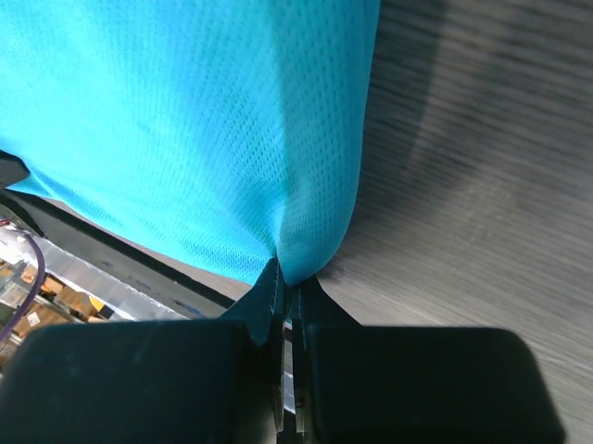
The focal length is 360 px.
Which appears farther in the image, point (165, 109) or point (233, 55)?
point (165, 109)

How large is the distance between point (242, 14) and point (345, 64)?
22mm

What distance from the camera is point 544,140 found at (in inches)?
2.61

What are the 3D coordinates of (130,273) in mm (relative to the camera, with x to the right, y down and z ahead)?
(-166, 51, 357)

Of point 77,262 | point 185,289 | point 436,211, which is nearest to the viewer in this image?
point 436,211

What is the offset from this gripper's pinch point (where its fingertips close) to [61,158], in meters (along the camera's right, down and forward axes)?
(-0.108, -0.048, 0.019)

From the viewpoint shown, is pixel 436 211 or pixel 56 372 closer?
pixel 56 372

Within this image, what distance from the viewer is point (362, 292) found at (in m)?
0.153

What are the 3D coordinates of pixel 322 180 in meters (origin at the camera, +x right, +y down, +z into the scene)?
(0.006, -0.011, 0.094)

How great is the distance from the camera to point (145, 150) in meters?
0.126

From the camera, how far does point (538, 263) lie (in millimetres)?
92

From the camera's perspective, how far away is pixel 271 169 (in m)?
0.102

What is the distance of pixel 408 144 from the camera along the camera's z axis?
0.267 feet

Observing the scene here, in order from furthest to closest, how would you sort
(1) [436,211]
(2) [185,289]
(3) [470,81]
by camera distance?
(2) [185,289] > (1) [436,211] > (3) [470,81]

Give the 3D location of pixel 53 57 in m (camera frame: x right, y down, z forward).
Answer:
(-0.075, -0.050, 0.110)

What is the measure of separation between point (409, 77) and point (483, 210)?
38 millimetres

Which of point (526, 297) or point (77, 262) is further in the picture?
point (77, 262)

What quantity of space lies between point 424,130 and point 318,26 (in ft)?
0.100

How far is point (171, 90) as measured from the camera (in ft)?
0.314

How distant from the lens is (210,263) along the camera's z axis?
17.2cm

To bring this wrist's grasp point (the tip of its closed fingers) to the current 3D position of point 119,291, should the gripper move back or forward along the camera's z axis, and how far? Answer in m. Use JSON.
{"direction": "forward", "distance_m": 0.323}

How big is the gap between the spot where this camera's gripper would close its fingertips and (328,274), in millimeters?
17

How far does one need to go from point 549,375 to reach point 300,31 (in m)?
0.148

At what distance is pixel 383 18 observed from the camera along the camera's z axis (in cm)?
6.2

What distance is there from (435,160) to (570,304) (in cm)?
6.0

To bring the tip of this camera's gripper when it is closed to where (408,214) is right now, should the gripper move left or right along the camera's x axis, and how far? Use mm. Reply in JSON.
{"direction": "right", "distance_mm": 33}
